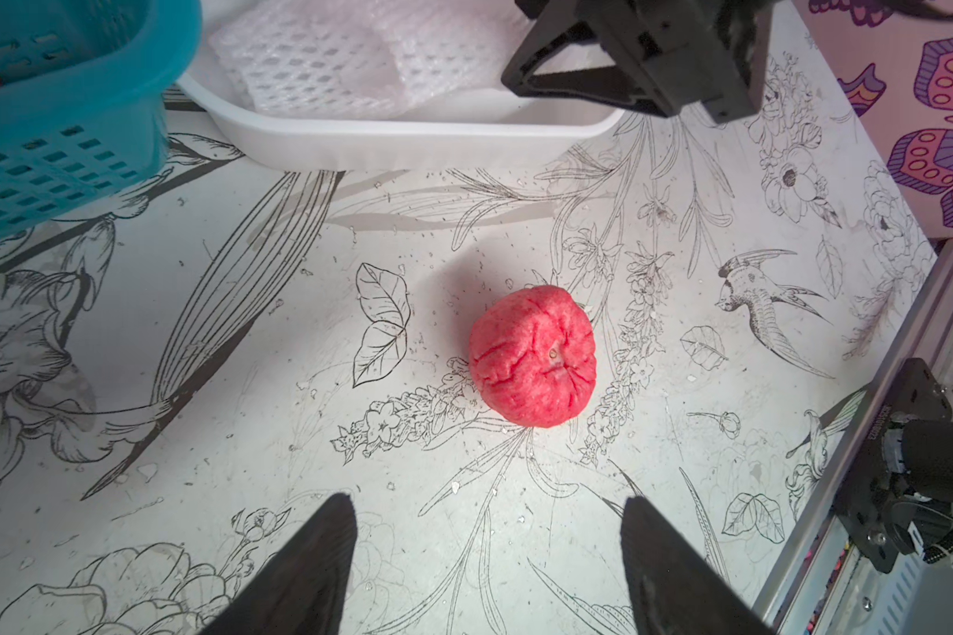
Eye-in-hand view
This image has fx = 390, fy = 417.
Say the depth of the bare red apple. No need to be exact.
185 millimetres
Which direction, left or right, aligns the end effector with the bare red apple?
Right
